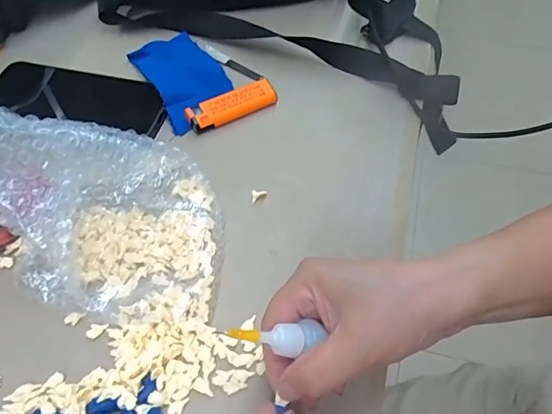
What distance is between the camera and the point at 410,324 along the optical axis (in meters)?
0.226

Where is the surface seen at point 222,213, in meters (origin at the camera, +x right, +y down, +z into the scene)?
(-0.039, 0.005, 0.333)

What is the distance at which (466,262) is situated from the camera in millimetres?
250

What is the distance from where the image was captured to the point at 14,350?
0.285 metres

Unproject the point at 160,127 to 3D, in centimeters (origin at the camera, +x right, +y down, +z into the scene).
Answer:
(-10.0, -6.9, 39.6)

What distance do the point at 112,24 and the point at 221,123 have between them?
0.609ft

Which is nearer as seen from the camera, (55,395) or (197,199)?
(55,395)

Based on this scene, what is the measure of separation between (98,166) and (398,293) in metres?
0.201

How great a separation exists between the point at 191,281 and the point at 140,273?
0.036 m

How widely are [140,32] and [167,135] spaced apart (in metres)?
0.156

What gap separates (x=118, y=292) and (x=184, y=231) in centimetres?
6.0

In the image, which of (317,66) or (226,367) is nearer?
(226,367)

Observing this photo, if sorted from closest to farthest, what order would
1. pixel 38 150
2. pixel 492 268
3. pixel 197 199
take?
pixel 492 268, pixel 38 150, pixel 197 199

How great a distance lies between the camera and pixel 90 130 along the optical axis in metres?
0.298

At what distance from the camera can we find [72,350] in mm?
285

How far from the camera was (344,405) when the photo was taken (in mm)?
270

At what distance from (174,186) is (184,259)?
0.062 metres

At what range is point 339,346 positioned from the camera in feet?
0.738

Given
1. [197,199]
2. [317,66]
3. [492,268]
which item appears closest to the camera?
[492,268]

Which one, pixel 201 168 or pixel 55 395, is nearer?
pixel 55 395

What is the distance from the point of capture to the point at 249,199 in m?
0.346

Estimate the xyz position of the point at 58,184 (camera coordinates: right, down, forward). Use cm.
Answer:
(-13.5, -1.4, 28.4)

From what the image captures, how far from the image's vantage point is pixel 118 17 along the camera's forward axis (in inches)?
18.71
